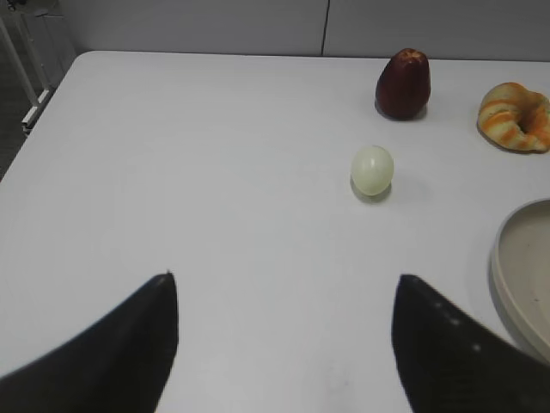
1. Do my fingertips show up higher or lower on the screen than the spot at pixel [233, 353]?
The fingertips are higher in the camera image.
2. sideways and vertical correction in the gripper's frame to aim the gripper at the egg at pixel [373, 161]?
Go 10 centimetres right and 6 centimetres down.
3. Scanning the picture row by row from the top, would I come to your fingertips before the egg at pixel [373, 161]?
No.
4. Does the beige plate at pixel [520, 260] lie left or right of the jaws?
From what I can see, right.
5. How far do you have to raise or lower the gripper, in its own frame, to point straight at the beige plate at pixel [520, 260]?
Move the gripper 14 centimetres down.
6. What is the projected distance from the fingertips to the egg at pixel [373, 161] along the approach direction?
35 centimetres more.
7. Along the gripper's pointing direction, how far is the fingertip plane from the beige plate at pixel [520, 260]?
Looks like 27 centimetres.
